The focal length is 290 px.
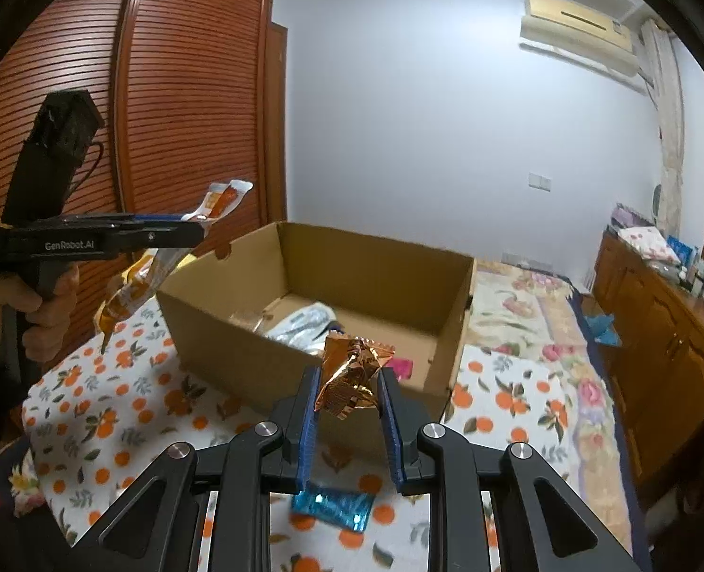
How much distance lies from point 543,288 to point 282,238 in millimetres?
1186

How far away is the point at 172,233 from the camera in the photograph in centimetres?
16.3

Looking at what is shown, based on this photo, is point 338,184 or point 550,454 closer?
point 550,454

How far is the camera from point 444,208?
1.969 metres

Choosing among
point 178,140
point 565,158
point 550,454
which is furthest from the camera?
point 565,158

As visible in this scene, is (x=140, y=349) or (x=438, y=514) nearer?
(x=438, y=514)

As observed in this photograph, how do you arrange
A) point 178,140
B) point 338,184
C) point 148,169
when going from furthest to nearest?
1. point 338,184
2. point 178,140
3. point 148,169

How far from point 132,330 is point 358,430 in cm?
40.6

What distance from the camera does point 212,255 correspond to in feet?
1.119

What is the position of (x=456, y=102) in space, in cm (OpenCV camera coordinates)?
(69.9, -123.3, 158.4)

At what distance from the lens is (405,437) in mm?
75

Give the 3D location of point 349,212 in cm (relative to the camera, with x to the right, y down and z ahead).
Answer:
(-1.8, -58.8, 227.0)

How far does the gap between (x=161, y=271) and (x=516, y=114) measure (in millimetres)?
2094

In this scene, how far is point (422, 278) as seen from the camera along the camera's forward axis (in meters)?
0.384

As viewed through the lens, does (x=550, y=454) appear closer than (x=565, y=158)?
Yes

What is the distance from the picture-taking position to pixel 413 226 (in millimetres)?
2121

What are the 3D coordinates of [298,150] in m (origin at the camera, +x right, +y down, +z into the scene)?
(-0.436, -1.112, 2.180)

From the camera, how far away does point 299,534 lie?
0.542 ft

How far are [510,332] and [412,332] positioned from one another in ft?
2.075

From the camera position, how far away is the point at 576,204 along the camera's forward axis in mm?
1529

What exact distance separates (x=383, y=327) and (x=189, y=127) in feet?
3.222

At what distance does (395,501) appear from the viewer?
7.70 inches

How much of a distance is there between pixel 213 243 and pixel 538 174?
1979 millimetres
